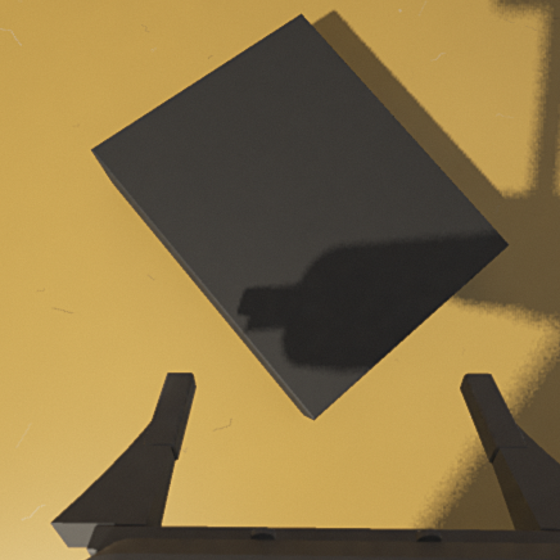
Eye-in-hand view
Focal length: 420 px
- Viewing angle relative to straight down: 15 degrees
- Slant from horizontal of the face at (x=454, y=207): 0 degrees
